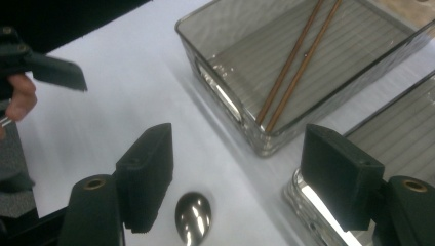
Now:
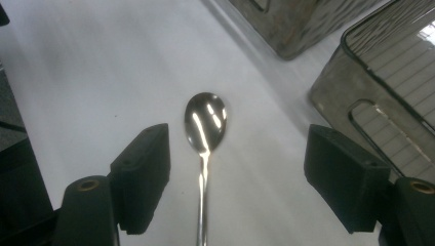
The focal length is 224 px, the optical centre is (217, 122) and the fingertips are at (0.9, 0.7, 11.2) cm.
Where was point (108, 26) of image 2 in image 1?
[114, 122]
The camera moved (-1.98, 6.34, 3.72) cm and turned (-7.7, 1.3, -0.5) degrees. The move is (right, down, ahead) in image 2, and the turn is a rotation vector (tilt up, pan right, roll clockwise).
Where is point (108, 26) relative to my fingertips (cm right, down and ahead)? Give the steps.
In image 1: (114, 122)
Lens distortion: small
With the camera's turn undone = (114, 122) rotated by (7.7, -1.3, 0.5) degrees = (107, 91)
Shift in y = 91 − 26 = 65 px
Pixels from centre = 91 − 122 = -31 px
Depth = (focal length × move down − pixels from centre × move ahead) / shift = (224 × 6.34 − (-31) × 3.72) / 65 = (1420.16 − (-115.32)) / 65 = 1535.48 / 65 = 23.6 cm
Right of the camera ≈ -11.6 cm
Down from the camera ≈ -10.4 cm
Offset = (right, down, depth) − fingertips = (-11.6, -10.4, 23.6) − (0.9, 0.7, 11.2) = (-12.5, -11.1, 12.4) cm
If I closed now, would that point be between the fingertips? no
